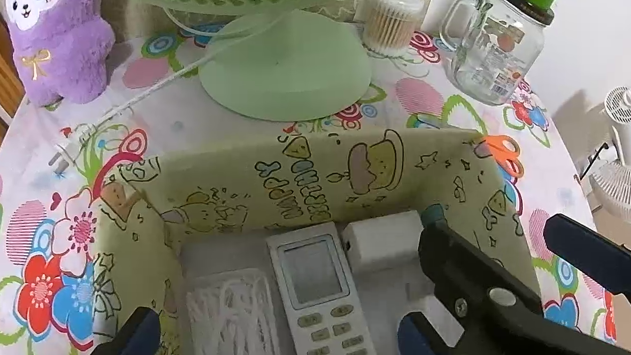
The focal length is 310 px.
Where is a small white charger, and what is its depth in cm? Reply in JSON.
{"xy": [383, 242], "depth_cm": 17.0}
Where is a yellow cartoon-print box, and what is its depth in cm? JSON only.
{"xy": [314, 178], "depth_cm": 15.7}
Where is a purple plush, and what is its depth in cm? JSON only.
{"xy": [54, 26], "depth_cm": 19.5}
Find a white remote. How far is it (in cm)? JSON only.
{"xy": [326, 326], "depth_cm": 16.9}
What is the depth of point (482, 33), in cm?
21.5
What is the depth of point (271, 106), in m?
0.26
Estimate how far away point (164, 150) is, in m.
0.25
